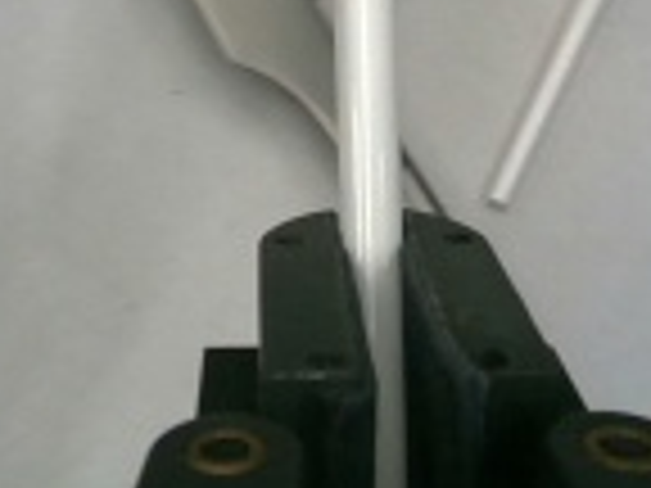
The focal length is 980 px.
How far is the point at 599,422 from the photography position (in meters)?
0.08

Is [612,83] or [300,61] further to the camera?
[612,83]

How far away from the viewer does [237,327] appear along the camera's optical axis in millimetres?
187

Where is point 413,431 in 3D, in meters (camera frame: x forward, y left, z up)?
(0.093, -0.008, -0.018)

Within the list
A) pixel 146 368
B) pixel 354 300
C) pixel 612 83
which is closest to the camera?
pixel 354 300

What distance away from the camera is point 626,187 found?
0.20 meters

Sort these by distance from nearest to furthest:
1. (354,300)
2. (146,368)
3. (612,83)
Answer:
(354,300), (146,368), (612,83)

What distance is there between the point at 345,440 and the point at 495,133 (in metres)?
0.14

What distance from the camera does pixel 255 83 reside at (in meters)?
0.20

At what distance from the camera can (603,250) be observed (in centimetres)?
20.0

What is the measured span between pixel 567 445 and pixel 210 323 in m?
0.12

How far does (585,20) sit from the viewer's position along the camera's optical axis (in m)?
0.21

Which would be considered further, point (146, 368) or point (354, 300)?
point (146, 368)

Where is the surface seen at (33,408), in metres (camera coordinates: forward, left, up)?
(0.180, 0.054, -0.030)

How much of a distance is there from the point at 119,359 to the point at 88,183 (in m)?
0.04

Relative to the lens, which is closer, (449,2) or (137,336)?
(137,336)

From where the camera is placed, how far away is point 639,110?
209mm

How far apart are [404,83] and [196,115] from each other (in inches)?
1.72

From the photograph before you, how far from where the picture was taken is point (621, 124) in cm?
20.8

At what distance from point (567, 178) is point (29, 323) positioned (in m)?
0.11

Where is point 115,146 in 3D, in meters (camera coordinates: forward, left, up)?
(0.195, 0.042, 0.020)

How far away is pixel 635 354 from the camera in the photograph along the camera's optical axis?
0.19 meters

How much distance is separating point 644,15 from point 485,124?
0.05m
